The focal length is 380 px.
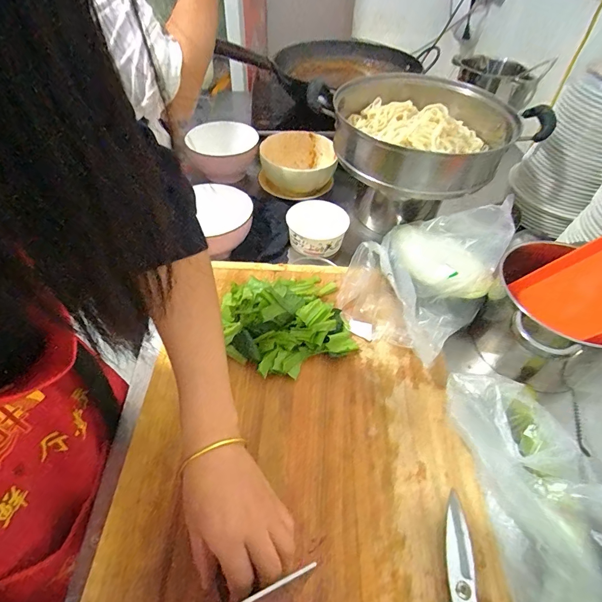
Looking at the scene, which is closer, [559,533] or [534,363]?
[559,533]

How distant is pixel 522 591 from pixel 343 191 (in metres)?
0.69

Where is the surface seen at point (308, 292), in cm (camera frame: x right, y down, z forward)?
(1.1, -1.2, 53.7)

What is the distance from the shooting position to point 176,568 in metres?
0.34

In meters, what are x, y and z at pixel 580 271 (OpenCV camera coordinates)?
(0.376, -0.040, 0.510)

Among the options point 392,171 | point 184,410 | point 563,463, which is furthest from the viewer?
point 392,171

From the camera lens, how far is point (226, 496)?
289 millimetres

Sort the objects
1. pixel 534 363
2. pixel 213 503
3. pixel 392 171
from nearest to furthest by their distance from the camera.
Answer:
pixel 213 503 → pixel 534 363 → pixel 392 171

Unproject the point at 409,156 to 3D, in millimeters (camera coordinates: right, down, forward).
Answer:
(148, -198, 516)

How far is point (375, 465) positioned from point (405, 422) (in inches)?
2.54

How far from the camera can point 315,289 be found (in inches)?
21.74

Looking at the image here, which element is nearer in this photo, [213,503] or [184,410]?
[213,503]

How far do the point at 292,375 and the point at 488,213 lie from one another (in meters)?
0.36

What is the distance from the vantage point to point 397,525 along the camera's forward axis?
373 millimetres

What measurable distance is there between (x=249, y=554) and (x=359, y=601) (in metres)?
0.13

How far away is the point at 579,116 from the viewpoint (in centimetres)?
56.8

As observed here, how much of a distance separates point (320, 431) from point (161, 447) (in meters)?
0.18

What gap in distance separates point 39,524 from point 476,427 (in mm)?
451

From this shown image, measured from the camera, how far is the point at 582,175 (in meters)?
0.63

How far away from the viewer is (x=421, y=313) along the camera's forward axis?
1.477 feet

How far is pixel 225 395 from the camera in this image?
337mm

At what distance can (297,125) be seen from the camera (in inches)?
33.57
